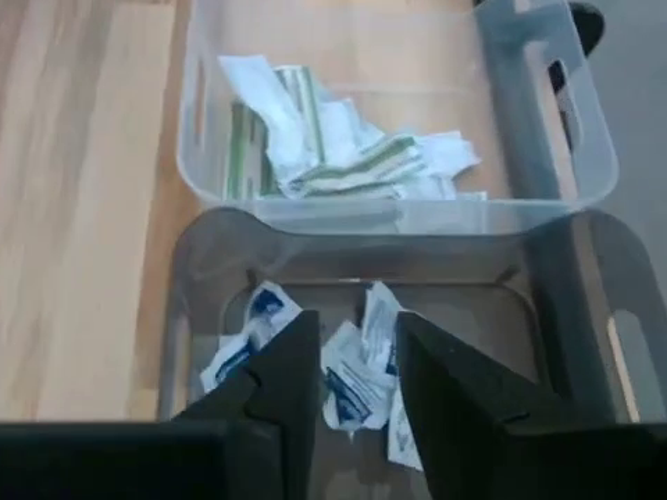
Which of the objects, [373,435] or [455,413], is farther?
[373,435]

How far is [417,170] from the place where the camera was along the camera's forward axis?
0.256 metres

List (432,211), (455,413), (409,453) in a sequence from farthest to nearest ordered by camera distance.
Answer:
1. (409,453)
2. (432,211)
3. (455,413)

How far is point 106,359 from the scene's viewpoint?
0.232 metres

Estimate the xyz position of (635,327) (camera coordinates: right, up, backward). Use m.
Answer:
(0.128, -0.033, -0.195)

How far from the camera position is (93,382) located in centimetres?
22.7

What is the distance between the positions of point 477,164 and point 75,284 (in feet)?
0.826

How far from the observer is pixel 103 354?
0.764 feet

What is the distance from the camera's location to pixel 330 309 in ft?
0.812

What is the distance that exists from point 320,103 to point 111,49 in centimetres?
15.4

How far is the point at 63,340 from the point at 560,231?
261mm

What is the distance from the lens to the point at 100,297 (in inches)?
9.57

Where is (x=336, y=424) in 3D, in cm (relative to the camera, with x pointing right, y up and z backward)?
(0.2, -8.7, -22.5)

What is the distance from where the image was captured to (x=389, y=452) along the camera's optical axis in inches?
8.80

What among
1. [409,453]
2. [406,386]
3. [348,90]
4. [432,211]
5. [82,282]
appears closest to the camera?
[406,386]

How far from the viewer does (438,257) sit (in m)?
0.259

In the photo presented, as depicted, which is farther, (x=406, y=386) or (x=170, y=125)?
(x=170, y=125)

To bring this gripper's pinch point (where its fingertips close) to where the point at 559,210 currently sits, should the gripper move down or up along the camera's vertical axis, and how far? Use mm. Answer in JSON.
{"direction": "up", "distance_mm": 37}

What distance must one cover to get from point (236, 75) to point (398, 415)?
0.687 feet

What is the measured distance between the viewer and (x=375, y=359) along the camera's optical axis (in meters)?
0.233

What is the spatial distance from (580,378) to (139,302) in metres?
0.232

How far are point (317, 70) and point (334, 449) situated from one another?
24.4cm

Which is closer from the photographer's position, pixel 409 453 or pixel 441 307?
pixel 409 453

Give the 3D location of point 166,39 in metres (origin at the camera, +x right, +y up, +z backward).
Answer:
(-0.118, 0.149, -0.313)

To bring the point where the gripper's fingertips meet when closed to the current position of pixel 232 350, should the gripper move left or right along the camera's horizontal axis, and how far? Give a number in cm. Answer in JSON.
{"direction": "left", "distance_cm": 5.7}

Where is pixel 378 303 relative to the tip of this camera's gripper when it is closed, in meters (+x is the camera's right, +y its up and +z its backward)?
(0.018, -0.009, -0.130)

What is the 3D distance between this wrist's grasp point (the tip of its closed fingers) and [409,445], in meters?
0.143
